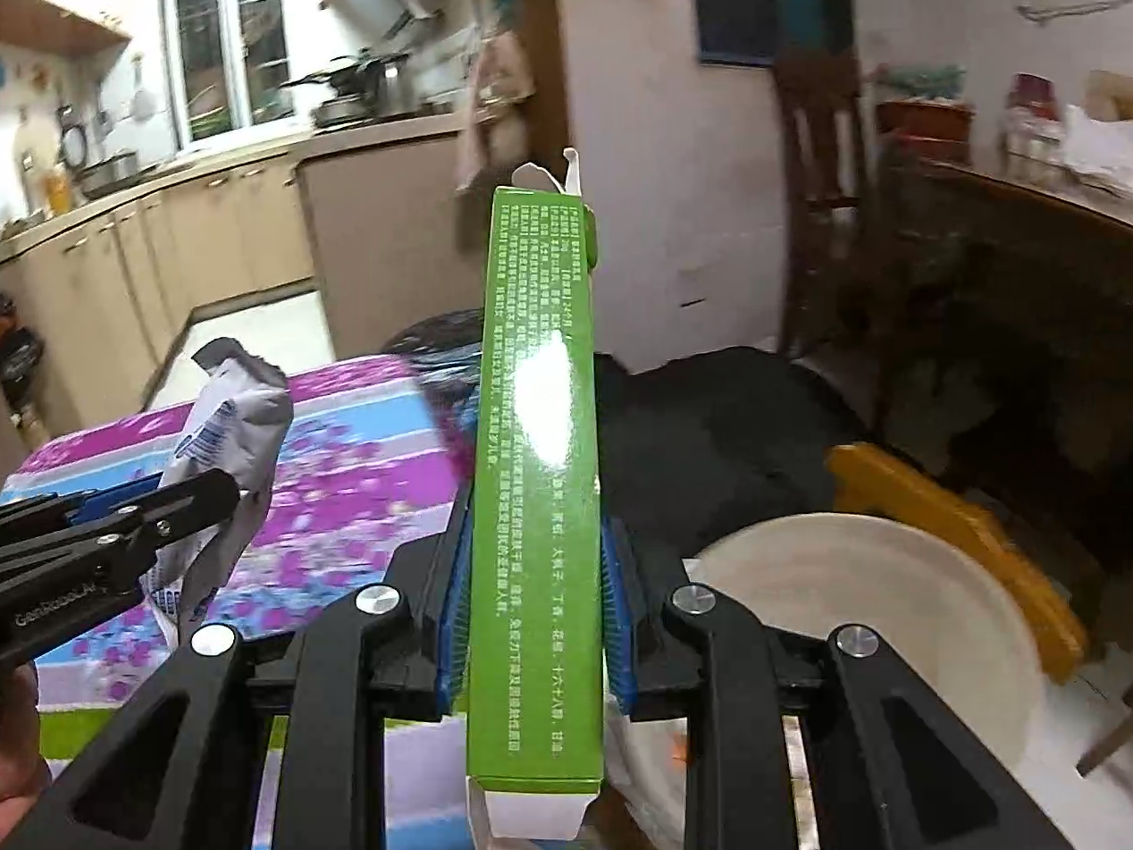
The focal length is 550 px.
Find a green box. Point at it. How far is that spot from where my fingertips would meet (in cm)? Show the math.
Where the fingertips would meet: at (538, 507), depth ≈ 12.9 cm
Green box: at (534, 650), depth ≈ 9.0 cm
Ahead = object depth - fingertip depth = 9.0 - 12.9 = -3.9 cm
Right of the fingertips ≈ -0.1 cm
Down from the fingertips ≈ 1.7 cm
Distance = sqrt(ahead^2 + right^2 + down^2) = sqrt((-3.9)^2 + (-0.1)^2 + 1.7^2) = 4.3 cm
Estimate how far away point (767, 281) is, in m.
1.468
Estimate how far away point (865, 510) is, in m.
0.383
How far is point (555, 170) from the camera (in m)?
1.129
